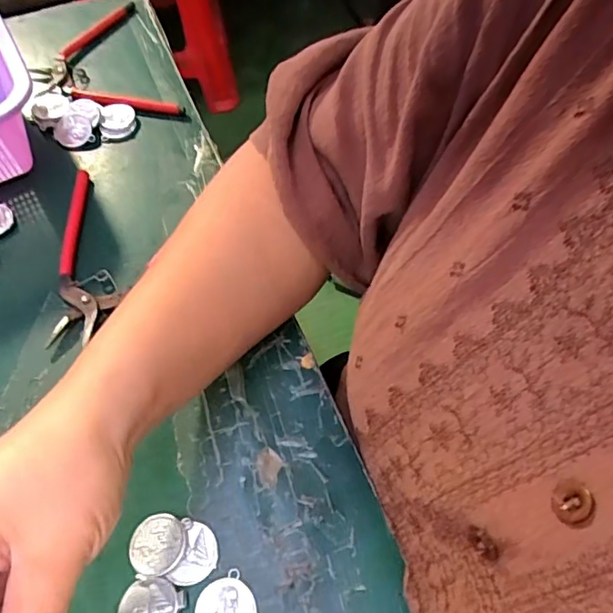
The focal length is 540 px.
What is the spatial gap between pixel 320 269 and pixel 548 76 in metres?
0.162

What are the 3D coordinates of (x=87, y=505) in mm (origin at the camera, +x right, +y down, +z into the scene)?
(-80, 73, 194)

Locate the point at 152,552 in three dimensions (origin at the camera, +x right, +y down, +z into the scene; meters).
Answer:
(-0.078, 0.124, 0.268)

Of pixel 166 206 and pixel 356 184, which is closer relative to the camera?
pixel 356 184

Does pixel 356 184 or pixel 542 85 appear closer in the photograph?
pixel 542 85

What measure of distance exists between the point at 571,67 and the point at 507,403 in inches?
4.63

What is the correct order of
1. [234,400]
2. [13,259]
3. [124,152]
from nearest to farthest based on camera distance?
[234,400], [13,259], [124,152]

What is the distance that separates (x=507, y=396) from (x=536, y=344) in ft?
0.071

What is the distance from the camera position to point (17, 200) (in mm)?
398

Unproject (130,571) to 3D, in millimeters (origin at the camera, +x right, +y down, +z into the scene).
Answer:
(-89, 134, 266)

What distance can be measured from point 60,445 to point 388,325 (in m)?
0.143

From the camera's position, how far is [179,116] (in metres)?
0.452

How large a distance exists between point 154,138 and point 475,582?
0.388 m

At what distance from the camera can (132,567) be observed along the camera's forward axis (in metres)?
0.267

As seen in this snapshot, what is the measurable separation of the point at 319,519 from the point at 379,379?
0.301ft

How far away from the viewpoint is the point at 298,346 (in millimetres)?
338

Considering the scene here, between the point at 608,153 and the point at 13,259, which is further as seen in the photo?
the point at 13,259

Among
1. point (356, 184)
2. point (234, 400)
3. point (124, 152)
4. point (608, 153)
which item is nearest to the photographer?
point (608, 153)

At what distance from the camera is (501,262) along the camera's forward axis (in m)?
0.202

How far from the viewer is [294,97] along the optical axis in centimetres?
29.3

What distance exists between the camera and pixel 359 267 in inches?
13.13

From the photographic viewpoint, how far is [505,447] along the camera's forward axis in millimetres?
195

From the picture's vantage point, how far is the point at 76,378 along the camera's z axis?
0.735ft
